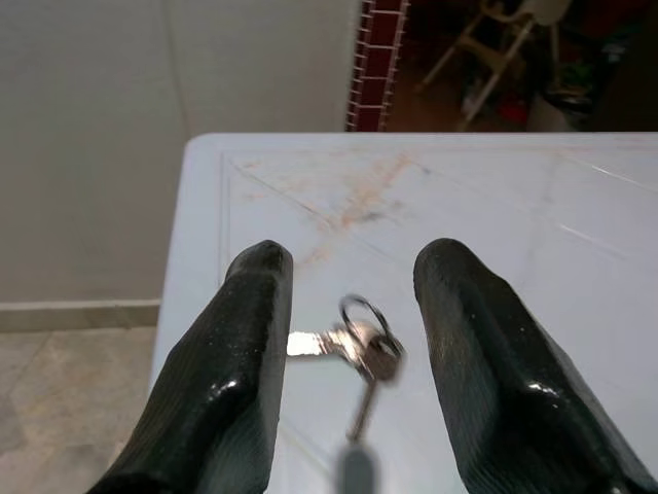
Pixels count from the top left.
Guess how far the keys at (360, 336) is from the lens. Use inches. 8 in
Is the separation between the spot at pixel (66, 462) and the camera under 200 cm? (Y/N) Y
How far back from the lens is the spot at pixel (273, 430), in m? 0.07 m
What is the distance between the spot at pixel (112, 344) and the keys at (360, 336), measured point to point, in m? 0.96 m
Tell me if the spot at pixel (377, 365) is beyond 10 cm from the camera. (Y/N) Y
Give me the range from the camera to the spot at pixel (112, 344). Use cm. 97 cm
